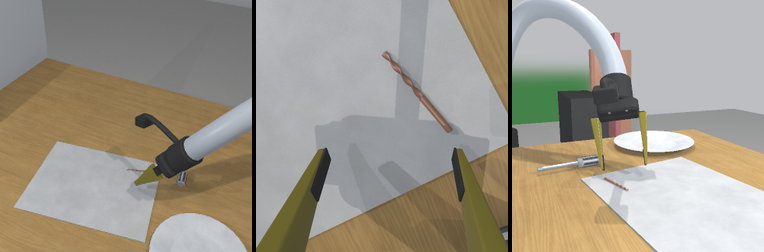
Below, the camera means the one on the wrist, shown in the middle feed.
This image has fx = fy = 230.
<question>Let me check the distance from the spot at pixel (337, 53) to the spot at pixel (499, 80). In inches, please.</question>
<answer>4.2</answer>
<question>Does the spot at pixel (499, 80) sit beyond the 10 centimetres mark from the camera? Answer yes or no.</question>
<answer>yes</answer>
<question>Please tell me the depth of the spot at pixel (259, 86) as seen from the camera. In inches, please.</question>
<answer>6.8</answer>
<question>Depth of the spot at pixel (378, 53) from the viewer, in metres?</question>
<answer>0.148</answer>
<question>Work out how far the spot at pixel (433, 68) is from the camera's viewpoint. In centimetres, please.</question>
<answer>14.1</answer>
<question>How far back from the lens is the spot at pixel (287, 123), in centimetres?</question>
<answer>17.5</answer>
